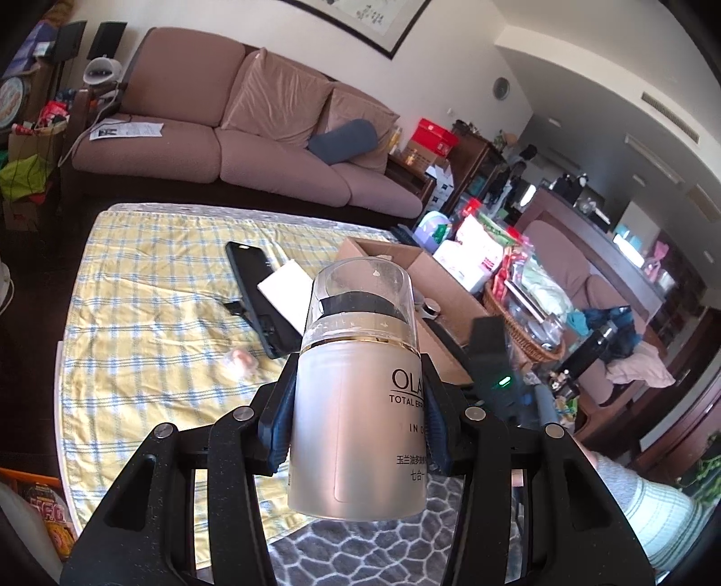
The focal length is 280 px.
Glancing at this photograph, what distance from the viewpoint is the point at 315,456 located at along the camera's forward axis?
77 millimetres

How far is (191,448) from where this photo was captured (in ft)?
0.210

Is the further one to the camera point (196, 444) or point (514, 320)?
point (514, 320)

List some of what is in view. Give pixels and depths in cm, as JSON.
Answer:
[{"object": "sofa", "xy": [253, 122], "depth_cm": 114.9}, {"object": "frosted lotion bottle", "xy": [358, 406], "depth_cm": 8.4}]

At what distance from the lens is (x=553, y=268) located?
1586 mm

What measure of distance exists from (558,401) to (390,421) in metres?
0.706

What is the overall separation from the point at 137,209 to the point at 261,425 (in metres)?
0.528

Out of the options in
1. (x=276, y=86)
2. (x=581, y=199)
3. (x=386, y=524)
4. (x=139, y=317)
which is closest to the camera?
(x=386, y=524)

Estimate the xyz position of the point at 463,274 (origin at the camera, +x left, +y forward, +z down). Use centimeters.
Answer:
(-30.4, 76.7, -4.6)

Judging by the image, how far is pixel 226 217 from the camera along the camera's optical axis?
50.9 centimetres

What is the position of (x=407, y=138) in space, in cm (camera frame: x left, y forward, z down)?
(-44.2, 221.5, -136.9)

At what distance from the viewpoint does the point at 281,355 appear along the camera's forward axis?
0.989 feet

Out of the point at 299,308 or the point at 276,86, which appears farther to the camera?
the point at 276,86

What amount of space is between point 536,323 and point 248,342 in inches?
28.36

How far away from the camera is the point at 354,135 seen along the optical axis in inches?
56.21

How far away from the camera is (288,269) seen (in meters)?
0.349

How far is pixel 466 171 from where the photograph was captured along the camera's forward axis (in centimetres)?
234.6

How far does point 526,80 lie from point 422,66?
1.666 metres
